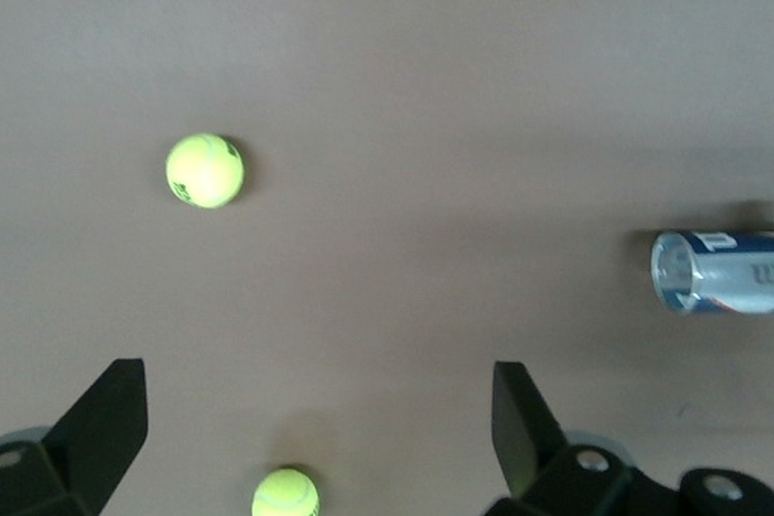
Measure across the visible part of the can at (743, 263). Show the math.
Real size: about 6.8 cm
Edge pixels: (743, 233), (743, 312)
Size in pixels = 312 - 233 = 79 px
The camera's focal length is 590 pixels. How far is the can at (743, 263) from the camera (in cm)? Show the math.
Distance = focal length * real size / size in pixels = 590 * 6.8 / 79 = 50.8 cm
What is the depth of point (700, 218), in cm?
57.9
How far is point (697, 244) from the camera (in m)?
0.51
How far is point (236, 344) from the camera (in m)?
0.61
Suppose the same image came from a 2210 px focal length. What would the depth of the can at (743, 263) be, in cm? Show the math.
Distance = focal length * real size / size in pixels = 2210 * 6.8 / 79 = 190.2 cm
